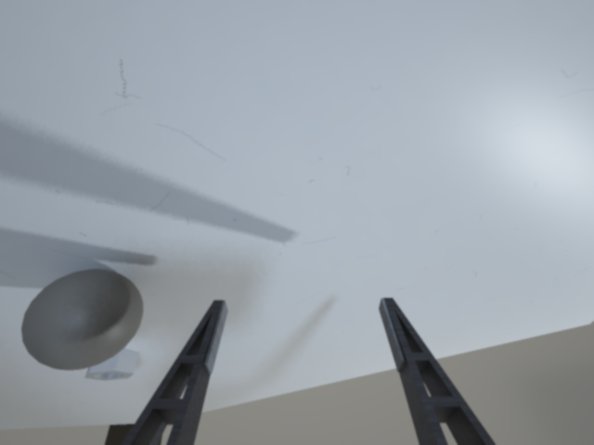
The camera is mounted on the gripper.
Q1. Of point (179, 211) and the nut near (115, 364), is the latter farther from the camera? (Y/N)
A1. Y.

Q2. Of point (353, 134) and point (434, 195), is the latter farther from the camera? (Y/N)
A2. Y.

Q3. Of point (76, 286) and point (21, 398), is the latter farther from the camera? (Y/N)
A3. Y.

Q4. In this photo, does the ball near (82, 319) lie less than 7.4cm from the point the shot was taken from? (Y/N)
A4. N.

Q5. What's the range from the camera to point (264, 244) in centimeters? Leave out the unit.
A5. 12.8

